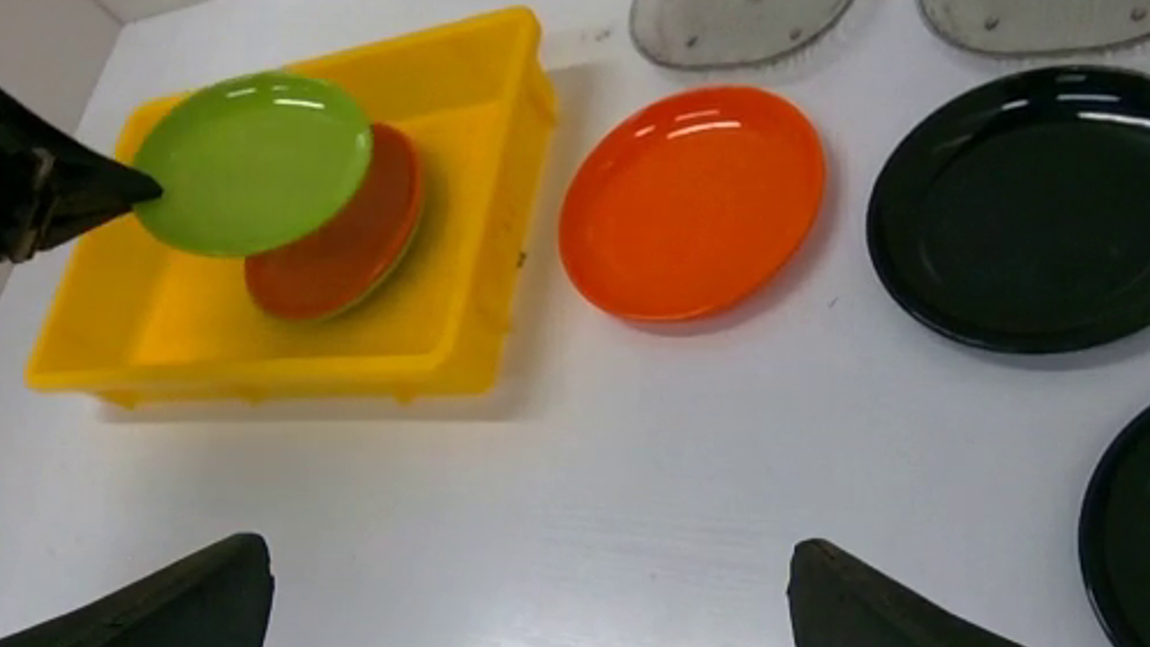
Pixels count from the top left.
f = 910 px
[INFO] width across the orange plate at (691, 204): 0.151 m
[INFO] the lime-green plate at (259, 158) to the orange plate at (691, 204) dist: 0.277 m
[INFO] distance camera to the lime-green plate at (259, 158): 0.573 m
